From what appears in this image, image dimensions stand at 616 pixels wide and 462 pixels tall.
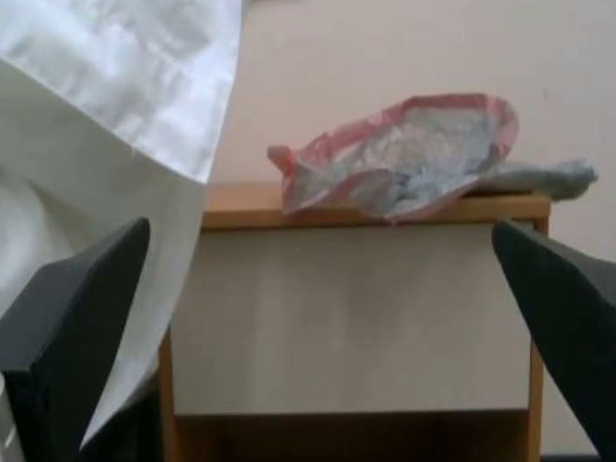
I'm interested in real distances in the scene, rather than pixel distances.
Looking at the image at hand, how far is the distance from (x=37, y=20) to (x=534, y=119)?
2.470 feet

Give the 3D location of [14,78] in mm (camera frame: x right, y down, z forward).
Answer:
(-146, -57, 205)

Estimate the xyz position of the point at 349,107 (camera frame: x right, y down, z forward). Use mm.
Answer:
(70, -157, 738)

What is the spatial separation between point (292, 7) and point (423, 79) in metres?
0.237

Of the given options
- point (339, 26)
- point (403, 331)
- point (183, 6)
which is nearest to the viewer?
point (183, 6)

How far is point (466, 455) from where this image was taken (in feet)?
2.057

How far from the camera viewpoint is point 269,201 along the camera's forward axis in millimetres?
452

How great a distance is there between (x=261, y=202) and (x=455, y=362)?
231 millimetres

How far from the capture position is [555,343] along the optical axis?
0.103m

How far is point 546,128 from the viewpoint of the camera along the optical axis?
75.2 centimetres

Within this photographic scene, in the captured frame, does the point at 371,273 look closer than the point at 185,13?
No

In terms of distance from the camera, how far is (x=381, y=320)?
43.7cm

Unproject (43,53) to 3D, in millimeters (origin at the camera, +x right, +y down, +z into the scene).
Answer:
(-133, -67, 207)

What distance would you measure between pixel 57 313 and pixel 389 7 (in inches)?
28.79

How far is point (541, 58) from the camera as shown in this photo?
2.431 feet

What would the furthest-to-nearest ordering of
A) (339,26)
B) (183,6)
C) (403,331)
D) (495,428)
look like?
1. (339,26)
2. (495,428)
3. (403,331)
4. (183,6)

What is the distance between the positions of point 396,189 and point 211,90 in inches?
7.29

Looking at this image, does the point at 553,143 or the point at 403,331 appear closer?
the point at 403,331

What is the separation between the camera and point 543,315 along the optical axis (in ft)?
0.348

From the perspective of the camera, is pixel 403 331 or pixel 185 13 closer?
pixel 185 13

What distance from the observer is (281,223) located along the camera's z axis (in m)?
0.410

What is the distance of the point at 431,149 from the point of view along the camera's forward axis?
0.454 meters

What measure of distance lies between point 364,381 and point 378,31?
0.467m
